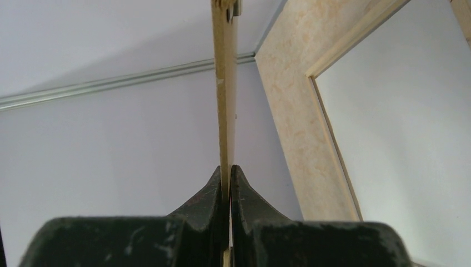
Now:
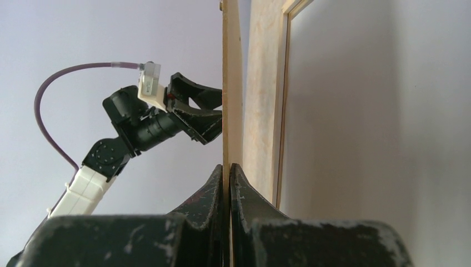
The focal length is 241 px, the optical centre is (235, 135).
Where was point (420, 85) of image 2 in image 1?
[434, 98]
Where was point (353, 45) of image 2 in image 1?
[378, 87]
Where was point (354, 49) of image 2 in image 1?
[380, 89]
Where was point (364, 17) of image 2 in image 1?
[379, 71]
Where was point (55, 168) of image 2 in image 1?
hidden
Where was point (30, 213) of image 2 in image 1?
out of view
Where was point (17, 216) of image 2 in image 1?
out of view
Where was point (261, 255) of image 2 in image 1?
on the gripper
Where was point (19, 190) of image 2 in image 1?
out of view
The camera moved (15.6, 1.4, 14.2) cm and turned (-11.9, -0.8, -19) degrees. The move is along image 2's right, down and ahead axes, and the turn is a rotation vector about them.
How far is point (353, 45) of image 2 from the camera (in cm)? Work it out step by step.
Same point in image 1: (378, 87)
Lens distortion: small
Without the rotation = (378, 87) rotated by (11.9, 0.8, 19) degrees = (406, 86)
Shift in x = 406 - 353 = 53 px
Pixels from centre = 406 - 235 = 171 px
Depth = (focal length * move right - pixels from centre * move ahead) / shift = (241 * 15.6 - 171 * 14.2) / 53 = (3759.6 - 2428.2) / 53 = 1331.4 / 53 = 25.1 cm
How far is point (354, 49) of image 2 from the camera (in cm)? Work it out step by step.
Same point in image 1: (380, 89)
Lens distortion: small
Without the rotation = (380, 89) rotated by (11.9, 0.8, 19) degrees = (407, 89)
Shift in x = 407 - 354 = 53 px
Pixels from centre = 407 - 235 = 172 px
Depth = (focal length * move right - pixels from centre * move ahead) / shift = (241 * 15.6 - 172 * 14.2) / 53 = (3759.6 - 2442.4) / 53 = 1317.2 / 53 = 24.9 cm
